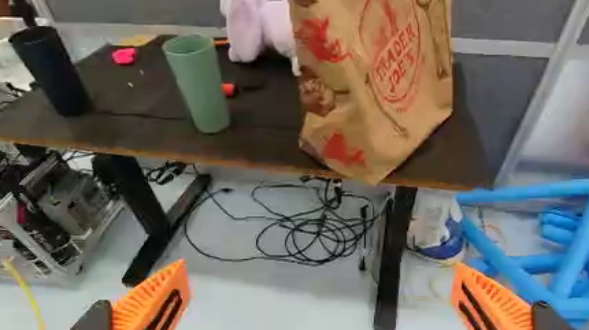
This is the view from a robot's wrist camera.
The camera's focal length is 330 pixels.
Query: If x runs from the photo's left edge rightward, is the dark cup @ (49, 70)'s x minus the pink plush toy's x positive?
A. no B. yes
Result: A
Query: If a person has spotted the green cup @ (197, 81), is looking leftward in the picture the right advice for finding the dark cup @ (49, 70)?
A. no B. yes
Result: B
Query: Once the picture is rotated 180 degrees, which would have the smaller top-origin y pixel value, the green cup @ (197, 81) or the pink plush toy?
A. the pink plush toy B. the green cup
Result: B
